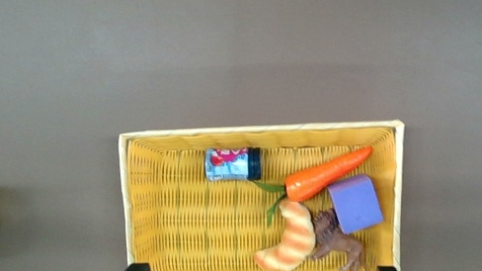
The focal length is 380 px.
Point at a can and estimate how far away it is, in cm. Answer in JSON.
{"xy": [232, 163], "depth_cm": 53.6}
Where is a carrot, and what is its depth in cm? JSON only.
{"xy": [328, 175], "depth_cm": 55.7}
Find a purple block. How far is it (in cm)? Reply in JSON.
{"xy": [356, 203], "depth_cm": 54.2}
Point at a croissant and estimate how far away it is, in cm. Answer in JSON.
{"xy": [287, 240], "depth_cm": 56.7}
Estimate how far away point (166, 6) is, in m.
0.565
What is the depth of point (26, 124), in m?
0.576
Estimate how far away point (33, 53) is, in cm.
56.8
